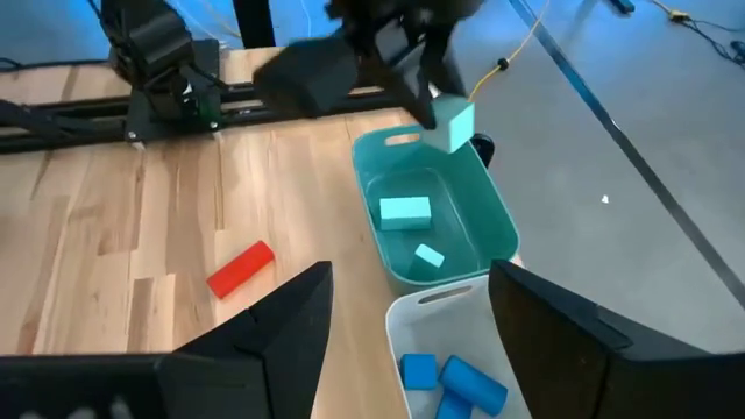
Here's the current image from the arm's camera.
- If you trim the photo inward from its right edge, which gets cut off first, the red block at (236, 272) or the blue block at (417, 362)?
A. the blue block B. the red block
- A
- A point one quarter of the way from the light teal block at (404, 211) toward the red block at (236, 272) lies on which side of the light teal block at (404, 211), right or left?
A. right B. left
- B
